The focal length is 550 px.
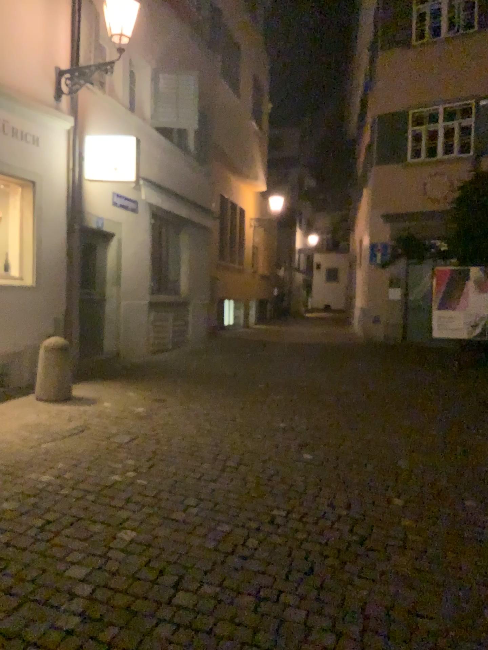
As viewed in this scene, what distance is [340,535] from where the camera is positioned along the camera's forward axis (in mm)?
3293

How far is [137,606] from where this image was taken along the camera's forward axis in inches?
96.8

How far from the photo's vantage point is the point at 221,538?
10.3 feet

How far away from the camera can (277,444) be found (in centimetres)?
496

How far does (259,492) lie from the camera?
3834mm

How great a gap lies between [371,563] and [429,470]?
183cm

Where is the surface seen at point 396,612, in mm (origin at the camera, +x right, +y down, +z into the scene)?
(721, 1383, 2588)

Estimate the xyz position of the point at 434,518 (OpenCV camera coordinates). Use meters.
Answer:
(1.28, 1.34, 3.68)

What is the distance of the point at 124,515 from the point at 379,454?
8.16 ft

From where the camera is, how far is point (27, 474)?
12.6 feet

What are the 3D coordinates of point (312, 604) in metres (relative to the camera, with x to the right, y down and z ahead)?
(0.33, 1.34, 2.58)

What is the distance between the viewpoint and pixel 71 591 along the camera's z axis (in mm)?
2541

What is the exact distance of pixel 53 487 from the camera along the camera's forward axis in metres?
3.65

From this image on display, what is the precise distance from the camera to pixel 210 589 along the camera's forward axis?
8.64 feet
